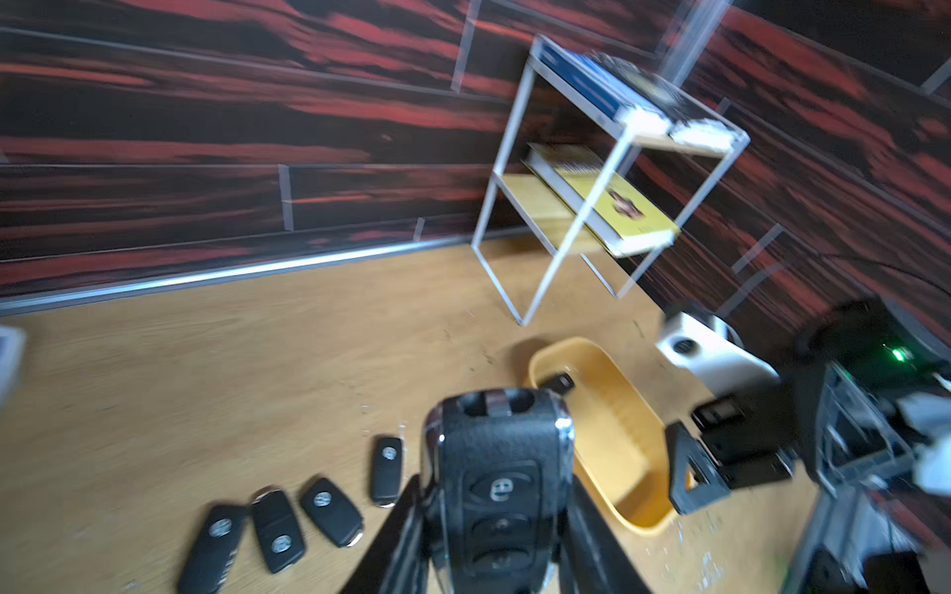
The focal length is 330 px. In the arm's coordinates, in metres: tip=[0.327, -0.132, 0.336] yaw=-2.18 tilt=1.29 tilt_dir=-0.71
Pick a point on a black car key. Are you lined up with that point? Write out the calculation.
Black car key: pixel (272, 514)
Where the gripper would land if lowered vertically: (487, 488)
Offset right in the image ≈ -0.116 m
Offset up in the image ≈ 0.064 m, after correcting for the viewing angle (in raw pixels, the point is below the landing spot)
Image right, in the arm's axes = (cos(yaw), sin(yaw)) = (cos(-2.18), sin(-2.18)) = (-0.572, -0.820)
Image up, in the arm's axes = (-sin(yaw), cos(yaw)) = (0.820, -0.572)
Move = offset right × image right + offset up × image up = -0.116 × (-0.572, -0.820) + 0.064 × (0.820, -0.572) = (0.119, 0.059) m
Target = tip + move = (0.327, -0.132) + (0.119, 0.059) = (0.446, -0.073) m
Distance to move = √(0.119² + 0.059²) = 0.133 m
Lined up (within 0.02 m)? 0.133 ≥ 0.02, so no
